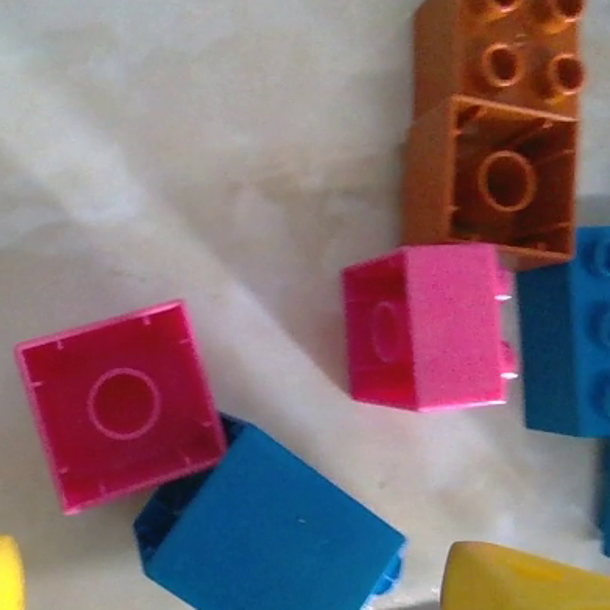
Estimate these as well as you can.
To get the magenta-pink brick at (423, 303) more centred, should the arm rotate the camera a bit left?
No

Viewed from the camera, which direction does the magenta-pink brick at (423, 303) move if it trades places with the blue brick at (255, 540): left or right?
Left

